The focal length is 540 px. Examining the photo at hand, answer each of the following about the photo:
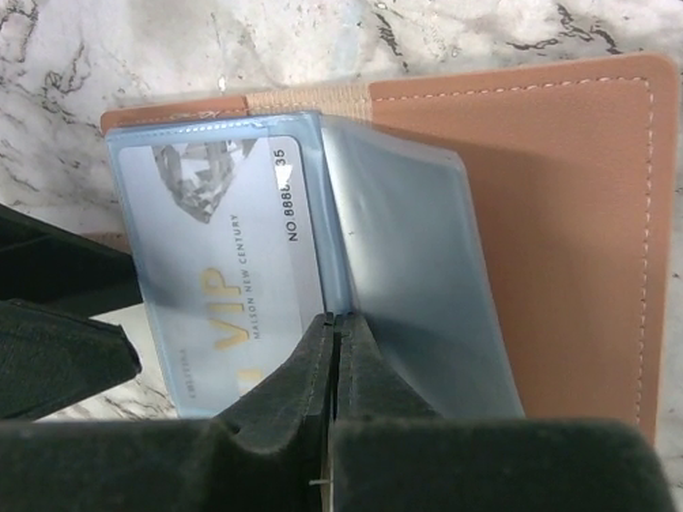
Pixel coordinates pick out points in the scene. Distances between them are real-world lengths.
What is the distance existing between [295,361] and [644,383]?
0.076 m

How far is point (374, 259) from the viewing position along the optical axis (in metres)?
0.129

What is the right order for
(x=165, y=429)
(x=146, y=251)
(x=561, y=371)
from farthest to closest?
1. (x=146, y=251)
2. (x=561, y=371)
3. (x=165, y=429)

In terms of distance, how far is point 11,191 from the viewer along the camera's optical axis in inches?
8.92

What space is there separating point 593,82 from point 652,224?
3.0cm

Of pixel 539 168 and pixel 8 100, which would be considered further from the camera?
pixel 8 100

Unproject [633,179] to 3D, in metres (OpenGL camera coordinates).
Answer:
(0.056, 0.015, -0.099)

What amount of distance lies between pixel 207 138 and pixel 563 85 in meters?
0.088

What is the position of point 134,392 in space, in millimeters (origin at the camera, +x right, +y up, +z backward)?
(-88, -58, -229)

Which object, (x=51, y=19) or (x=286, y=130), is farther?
(x=51, y=19)

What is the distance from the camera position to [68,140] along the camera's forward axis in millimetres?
195

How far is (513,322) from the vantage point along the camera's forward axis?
120 mm

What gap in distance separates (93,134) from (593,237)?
0.164m

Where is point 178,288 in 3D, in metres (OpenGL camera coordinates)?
(-0.049, -0.010, -0.162)

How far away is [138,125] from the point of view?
151mm

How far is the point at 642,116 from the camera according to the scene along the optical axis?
9.4 centimetres

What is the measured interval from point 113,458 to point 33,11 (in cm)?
19.9

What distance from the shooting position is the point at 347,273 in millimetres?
140

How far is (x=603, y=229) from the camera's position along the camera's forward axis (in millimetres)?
104

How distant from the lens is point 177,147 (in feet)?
0.475

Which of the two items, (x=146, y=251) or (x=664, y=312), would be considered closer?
(x=664, y=312)

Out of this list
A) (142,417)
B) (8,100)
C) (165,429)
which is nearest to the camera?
(165,429)

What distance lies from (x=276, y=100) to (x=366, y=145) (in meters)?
0.035
